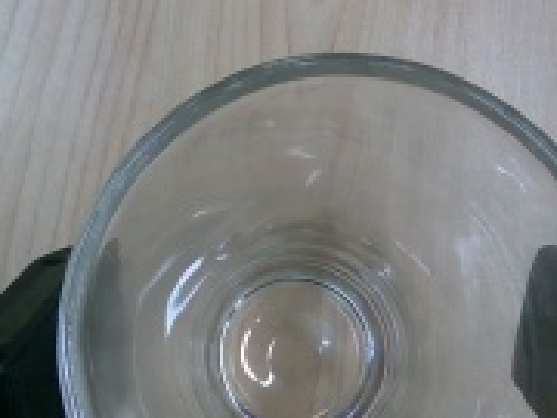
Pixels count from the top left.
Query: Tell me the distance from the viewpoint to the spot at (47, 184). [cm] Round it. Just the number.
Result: 19
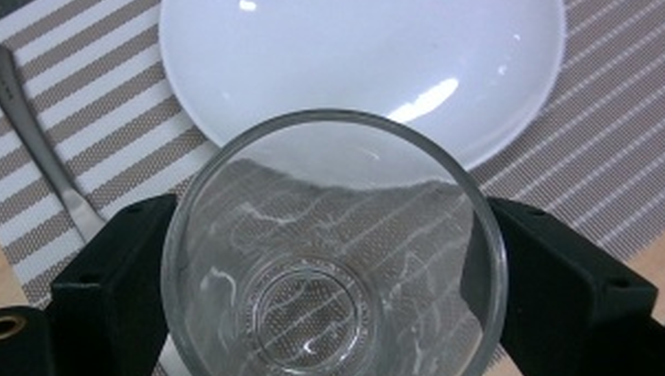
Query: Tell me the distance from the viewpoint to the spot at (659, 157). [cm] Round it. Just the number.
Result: 24
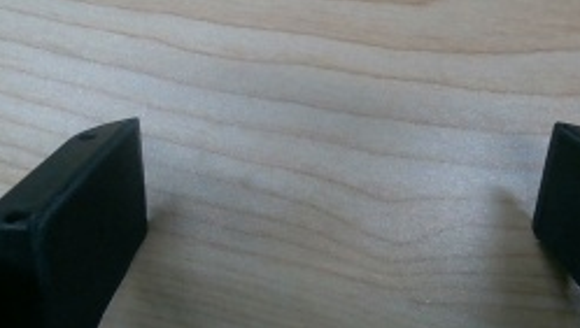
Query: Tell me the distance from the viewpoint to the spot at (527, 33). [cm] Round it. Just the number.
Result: 12
